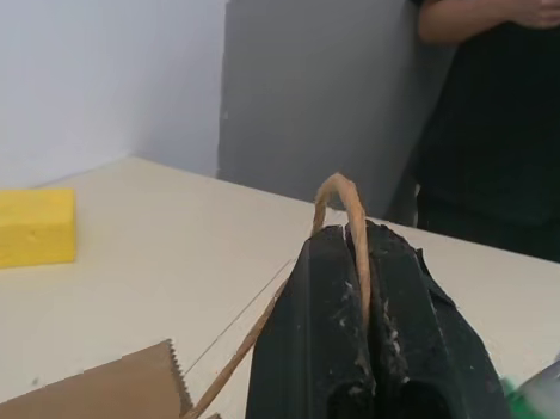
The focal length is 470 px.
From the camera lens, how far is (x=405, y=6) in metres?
0.87

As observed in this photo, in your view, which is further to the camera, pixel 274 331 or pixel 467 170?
pixel 467 170

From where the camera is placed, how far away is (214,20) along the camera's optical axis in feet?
2.92

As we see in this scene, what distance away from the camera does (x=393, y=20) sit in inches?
34.69

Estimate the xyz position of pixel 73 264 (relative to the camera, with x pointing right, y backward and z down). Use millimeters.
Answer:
(-217, -511, 58)

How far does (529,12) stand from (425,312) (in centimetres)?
82.2

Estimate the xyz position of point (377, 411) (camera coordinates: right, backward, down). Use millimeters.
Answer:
(12, -59, 26)

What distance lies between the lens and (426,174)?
2.928ft

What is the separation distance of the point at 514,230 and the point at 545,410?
780 mm

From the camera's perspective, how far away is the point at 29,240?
0.49 metres

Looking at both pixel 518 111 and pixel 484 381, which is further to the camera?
pixel 518 111

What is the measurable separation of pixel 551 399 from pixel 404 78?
83.0cm

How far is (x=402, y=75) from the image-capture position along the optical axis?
0.91 metres

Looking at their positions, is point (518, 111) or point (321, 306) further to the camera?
point (518, 111)

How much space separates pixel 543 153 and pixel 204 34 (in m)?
0.66

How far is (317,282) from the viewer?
0.07 metres

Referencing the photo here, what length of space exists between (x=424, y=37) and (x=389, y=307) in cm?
88.7

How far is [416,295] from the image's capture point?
0.07m

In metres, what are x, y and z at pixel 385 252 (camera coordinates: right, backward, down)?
(0.017, -0.076, 0.007)

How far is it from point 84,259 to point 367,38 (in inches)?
26.03

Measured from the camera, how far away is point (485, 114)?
2.713 ft
